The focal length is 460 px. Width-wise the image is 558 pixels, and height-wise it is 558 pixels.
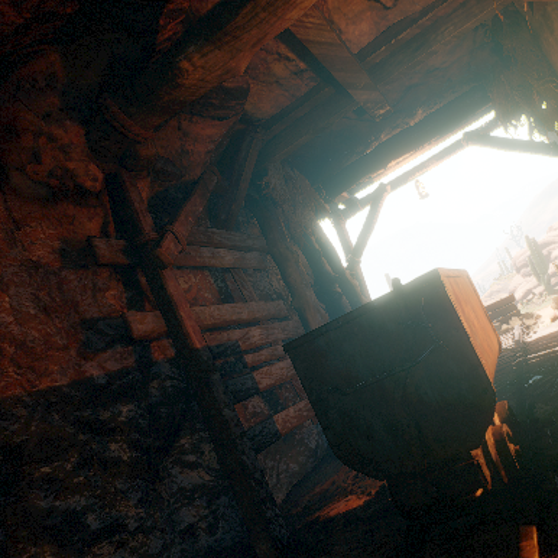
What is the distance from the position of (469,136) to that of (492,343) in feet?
25.2

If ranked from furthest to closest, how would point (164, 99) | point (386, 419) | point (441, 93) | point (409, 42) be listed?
point (441, 93) > point (409, 42) > point (164, 99) > point (386, 419)

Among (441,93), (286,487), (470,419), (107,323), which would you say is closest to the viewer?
(470,419)

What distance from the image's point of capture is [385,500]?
3.77m

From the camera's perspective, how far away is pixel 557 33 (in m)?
4.88

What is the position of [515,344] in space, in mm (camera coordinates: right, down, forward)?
(4102, 1145, 7419)

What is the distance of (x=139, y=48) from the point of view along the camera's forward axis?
167 inches

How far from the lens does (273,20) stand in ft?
11.5

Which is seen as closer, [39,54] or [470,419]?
[470,419]

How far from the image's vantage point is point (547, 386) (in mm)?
4291

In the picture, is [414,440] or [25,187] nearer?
[414,440]

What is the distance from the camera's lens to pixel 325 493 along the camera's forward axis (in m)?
4.90

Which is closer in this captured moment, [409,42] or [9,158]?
[9,158]

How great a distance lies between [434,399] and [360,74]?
4.08 meters

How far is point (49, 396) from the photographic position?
3674 mm

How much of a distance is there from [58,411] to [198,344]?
117 centimetres

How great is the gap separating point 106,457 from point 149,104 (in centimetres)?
285

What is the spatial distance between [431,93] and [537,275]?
2083 cm

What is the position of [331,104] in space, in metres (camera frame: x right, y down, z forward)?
(0.72, -2.17, 6.00)

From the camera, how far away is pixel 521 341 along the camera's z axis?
311 inches

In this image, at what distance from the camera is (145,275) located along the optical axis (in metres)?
4.41

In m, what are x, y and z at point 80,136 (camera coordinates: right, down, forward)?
(-1.58, -1.14, 4.19)

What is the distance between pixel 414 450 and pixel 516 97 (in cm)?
602
